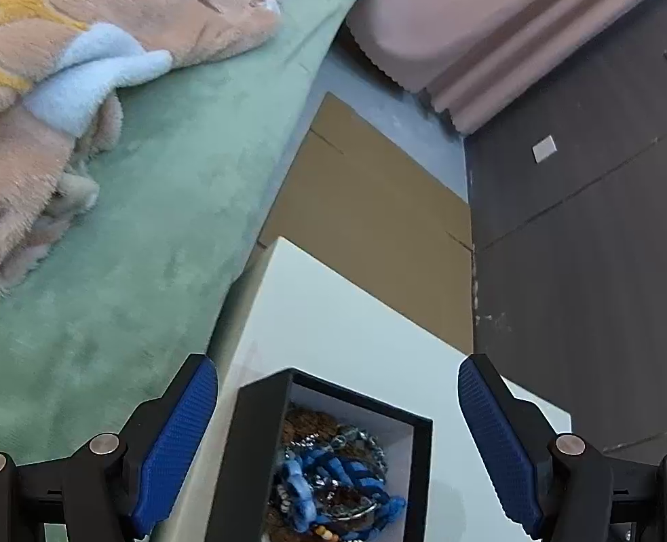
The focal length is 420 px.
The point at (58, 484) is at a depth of 6.3 cm.
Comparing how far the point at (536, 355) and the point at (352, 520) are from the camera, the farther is the point at (536, 355).
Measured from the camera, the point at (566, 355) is 84.0 cm away.
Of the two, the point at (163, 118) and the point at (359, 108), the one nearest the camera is the point at (163, 118).
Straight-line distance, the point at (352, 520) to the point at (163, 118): 28.9 cm.
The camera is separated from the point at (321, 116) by 115.0 cm.
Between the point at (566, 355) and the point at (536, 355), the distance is 8.9 cm.
